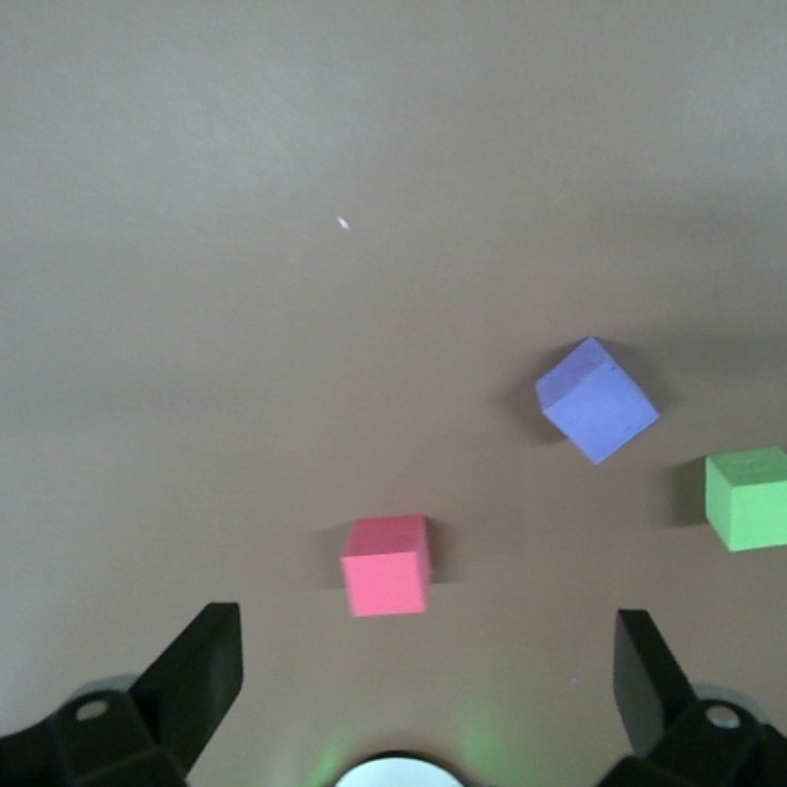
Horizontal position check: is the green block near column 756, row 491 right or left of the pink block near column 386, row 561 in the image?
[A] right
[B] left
A
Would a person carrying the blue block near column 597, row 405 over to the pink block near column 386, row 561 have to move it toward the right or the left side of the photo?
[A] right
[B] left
B
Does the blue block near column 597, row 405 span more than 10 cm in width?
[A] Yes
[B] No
B
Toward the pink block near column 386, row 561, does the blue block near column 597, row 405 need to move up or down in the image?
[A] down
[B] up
A
